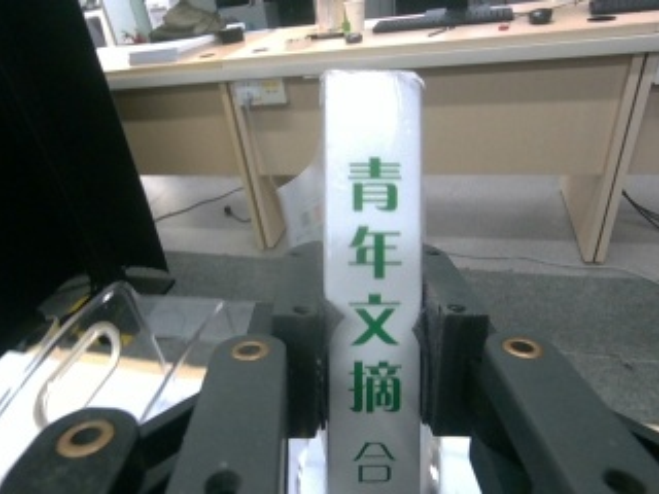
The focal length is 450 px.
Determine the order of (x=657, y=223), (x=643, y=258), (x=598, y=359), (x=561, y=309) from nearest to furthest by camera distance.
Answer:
(x=598, y=359) → (x=561, y=309) → (x=643, y=258) → (x=657, y=223)

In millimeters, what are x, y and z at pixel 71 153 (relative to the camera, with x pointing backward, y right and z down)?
(-1317, -773, -280)

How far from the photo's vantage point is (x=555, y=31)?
1169 millimetres

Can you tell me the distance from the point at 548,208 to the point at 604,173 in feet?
1.571

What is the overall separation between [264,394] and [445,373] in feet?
0.112

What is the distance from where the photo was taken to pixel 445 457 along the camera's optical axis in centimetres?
33.7

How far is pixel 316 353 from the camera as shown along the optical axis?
0.251 ft

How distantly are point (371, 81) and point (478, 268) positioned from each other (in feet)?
5.084

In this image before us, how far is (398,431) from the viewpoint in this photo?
0.278ft

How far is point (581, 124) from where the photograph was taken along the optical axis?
1.274 metres

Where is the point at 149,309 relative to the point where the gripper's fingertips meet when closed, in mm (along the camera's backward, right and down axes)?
(-235, -148, 42)

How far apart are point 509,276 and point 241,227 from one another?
43.68 inches

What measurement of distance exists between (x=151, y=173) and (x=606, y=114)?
1.554 metres

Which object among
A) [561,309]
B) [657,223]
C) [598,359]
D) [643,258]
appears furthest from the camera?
[657,223]

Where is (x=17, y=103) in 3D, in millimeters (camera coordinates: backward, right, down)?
(-1179, -839, -385)

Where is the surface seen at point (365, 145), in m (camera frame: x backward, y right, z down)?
(-0.086, 0.007, -0.020)

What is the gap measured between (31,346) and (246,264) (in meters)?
0.763

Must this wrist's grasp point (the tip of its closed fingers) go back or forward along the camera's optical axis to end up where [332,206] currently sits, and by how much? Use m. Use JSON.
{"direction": "back", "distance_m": 0.027}

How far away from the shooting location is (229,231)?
1952 millimetres

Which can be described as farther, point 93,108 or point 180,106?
point 180,106

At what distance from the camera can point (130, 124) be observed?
5.362ft

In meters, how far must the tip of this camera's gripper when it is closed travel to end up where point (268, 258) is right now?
1.654

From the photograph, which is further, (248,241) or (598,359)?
(248,241)

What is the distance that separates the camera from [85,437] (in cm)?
5.6

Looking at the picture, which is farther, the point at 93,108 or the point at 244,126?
the point at 244,126

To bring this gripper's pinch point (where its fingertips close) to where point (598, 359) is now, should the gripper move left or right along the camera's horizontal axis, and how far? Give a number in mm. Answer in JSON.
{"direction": "right", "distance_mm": 699}

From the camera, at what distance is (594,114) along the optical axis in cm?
125.2
